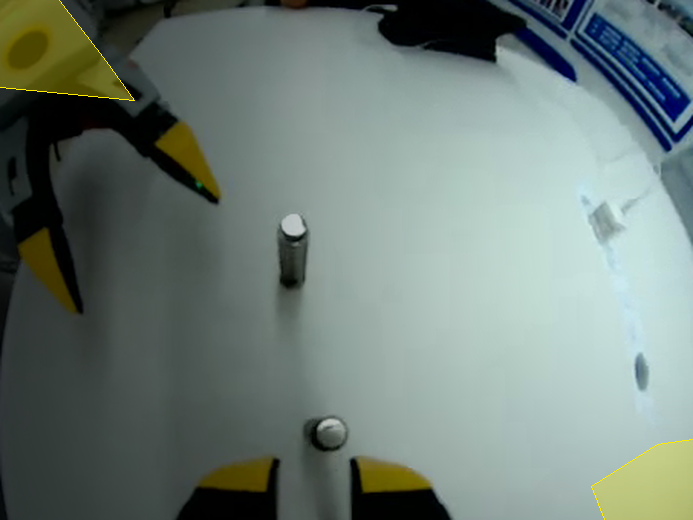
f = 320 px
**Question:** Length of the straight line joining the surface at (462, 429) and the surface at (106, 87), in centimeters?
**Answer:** 29.4 cm

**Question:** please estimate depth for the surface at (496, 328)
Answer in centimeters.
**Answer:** 21.0 cm

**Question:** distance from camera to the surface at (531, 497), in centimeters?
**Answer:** 15.4 cm

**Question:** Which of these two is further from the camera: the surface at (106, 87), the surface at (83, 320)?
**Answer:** The surface at (83, 320)

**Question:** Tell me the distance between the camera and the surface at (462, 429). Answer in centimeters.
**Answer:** 17.2 cm

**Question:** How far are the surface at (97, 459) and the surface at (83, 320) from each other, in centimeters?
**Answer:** 9.3 cm

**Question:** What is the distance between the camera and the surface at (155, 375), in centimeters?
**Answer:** 15.5 cm

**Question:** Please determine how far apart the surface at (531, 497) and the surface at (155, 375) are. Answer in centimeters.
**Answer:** 26.8 cm

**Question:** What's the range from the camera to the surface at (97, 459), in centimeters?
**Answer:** 12.0 cm

